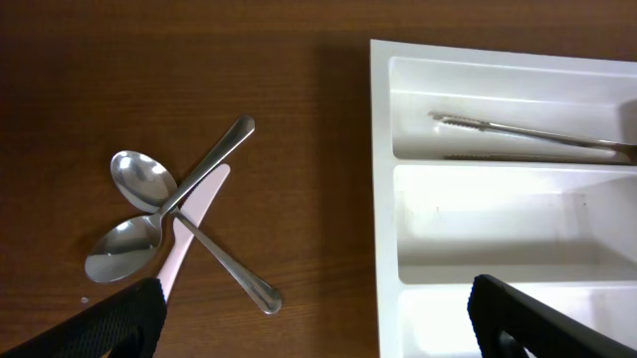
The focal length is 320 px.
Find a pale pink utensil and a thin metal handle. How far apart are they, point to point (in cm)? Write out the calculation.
Pale pink utensil: at (197, 203), depth: about 29.1 cm
Thin metal handle: at (242, 128), depth: about 31.4 cm
Difference across the image: about 7.9 cm
Depth difference = 31.4 - 29.1 = 2.3 cm
Distance = sqrt(difference across the image^2 + depth difference^2) = sqrt(7.9^2 + 2.3^2) = 8.2 cm
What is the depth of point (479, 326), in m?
0.091
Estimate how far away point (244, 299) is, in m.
0.281
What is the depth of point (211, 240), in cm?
28.9
